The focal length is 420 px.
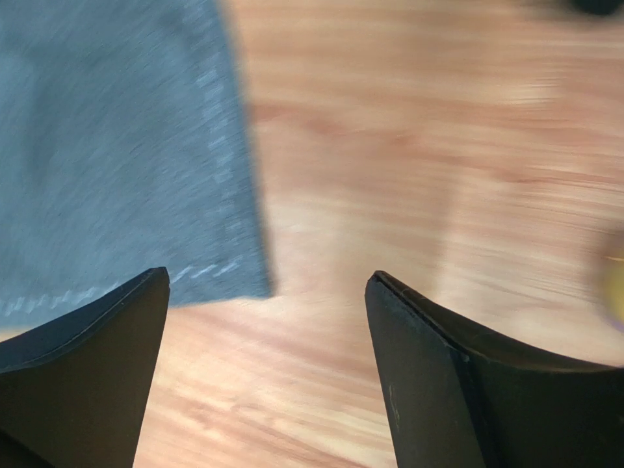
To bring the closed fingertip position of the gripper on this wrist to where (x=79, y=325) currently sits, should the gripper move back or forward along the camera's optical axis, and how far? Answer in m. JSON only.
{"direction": "back", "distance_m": 0.060}

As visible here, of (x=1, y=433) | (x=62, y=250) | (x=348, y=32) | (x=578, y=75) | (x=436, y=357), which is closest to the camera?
(x=1, y=433)

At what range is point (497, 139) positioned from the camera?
23.6 centimetres

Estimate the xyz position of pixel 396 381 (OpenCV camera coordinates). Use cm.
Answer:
(2.3, 4.0, 11.7)

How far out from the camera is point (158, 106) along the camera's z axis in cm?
28.2

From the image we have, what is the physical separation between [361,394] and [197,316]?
0.379ft

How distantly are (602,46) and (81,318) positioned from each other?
26.5cm

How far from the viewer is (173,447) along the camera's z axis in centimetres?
28.0

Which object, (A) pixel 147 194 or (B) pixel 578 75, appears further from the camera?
(A) pixel 147 194

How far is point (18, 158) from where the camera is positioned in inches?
12.20

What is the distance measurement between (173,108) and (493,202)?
0.209m

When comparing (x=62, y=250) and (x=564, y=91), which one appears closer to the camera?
(x=564, y=91)

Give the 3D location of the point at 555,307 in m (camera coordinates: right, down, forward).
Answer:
(0.125, 0.038, 0.230)

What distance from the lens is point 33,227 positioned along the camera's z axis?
307mm

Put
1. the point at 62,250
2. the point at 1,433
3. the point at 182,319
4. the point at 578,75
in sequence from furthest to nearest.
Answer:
the point at 62,250 → the point at 182,319 → the point at 578,75 → the point at 1,433

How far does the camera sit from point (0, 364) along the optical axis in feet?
0.205

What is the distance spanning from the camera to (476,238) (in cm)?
23.8

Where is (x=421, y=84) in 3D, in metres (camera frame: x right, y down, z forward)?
(0.061, -0.085, 0.245)

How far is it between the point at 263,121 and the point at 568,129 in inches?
6.58

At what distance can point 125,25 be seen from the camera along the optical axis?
0.287 metres

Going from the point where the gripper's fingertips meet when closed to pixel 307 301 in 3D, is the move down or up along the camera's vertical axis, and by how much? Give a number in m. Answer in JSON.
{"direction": "down", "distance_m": 0.025}

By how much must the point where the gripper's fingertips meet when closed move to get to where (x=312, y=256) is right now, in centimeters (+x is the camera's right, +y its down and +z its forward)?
(1.7, -0.3, 11.0)

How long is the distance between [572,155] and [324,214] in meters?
0.132

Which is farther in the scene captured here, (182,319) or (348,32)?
(182,319)

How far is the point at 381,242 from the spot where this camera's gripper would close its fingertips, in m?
0.116

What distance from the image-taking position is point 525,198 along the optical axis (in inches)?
9.18

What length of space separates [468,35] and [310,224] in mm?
137
